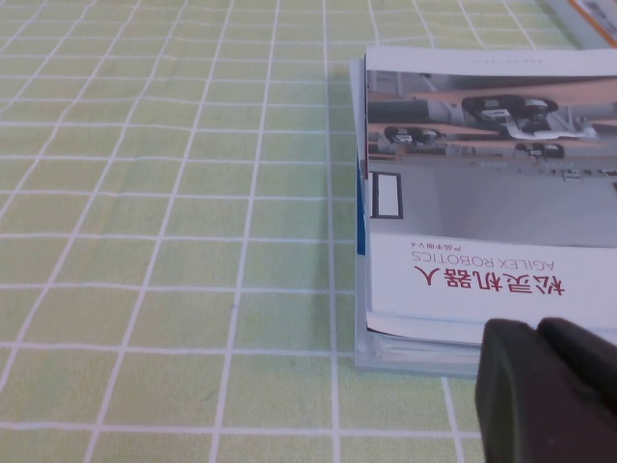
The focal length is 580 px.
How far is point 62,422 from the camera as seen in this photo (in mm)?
259

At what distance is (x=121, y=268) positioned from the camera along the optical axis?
0.331 m

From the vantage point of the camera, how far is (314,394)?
0.264 meters

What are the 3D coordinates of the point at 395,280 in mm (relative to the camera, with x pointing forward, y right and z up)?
(279, 40, -20)

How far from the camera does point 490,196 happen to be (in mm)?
330

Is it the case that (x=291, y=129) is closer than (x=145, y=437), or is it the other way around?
(x=145, y=437)

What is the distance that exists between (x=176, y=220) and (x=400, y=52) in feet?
0.759

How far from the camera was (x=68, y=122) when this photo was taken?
452mm

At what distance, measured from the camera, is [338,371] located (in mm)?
272

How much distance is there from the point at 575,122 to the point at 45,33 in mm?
490

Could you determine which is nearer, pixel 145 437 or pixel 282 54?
pixel 145 437

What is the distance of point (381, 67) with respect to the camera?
0.451m

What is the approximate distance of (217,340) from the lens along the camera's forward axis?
11.39 inches

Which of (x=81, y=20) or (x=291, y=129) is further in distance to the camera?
(x=81, y=20)

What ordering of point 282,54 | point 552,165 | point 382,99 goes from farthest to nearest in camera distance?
point 282,54 > point 382,99 > point 552,165

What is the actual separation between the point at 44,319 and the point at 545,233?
0.861 ft

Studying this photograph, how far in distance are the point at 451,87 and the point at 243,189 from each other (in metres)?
0.173

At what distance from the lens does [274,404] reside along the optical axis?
0.855 ft

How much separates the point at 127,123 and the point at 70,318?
192 millimetres

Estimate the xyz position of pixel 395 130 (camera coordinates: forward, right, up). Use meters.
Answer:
(0.382, 0.055, 0.069)

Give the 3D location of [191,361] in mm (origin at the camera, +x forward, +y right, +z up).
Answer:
(281, -57, -59)

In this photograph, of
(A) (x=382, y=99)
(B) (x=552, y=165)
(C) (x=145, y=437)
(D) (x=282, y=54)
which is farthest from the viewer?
(D) (x=282, y=54)

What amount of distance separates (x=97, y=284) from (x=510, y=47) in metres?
0.406
